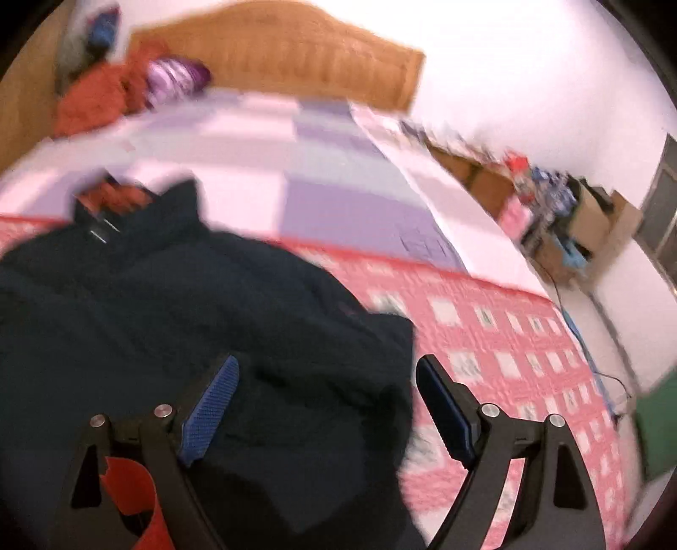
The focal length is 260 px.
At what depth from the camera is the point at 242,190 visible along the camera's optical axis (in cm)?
40.0

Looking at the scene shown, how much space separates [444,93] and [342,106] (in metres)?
0.751

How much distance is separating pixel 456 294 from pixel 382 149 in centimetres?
75.0

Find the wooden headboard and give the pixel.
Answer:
(287, 55)

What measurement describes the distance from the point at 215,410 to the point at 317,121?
1.206m

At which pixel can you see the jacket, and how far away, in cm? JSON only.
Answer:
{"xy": [177, 305], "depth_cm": 17.8}

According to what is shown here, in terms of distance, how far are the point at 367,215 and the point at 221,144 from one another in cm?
44.5

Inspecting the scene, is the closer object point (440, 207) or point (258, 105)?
point (440, 207)

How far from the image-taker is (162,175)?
0.390 meters

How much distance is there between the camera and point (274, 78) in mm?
1214

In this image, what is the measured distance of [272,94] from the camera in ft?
4.227

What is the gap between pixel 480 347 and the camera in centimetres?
27.8

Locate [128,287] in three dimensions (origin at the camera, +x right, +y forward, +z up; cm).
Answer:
(-17.6, 17.4, -0.2)

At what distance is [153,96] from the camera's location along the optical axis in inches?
29.51

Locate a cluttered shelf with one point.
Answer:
(550, 203)

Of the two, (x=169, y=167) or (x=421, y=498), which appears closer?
(x=421, y=498)

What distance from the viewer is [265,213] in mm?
364

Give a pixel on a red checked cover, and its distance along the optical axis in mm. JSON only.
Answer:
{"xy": [499, 334], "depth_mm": 308}

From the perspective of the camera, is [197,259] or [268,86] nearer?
[197,259]

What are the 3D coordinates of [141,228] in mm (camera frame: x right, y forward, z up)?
(-203, 216, 60)

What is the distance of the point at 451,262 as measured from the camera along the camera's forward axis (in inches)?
15.95
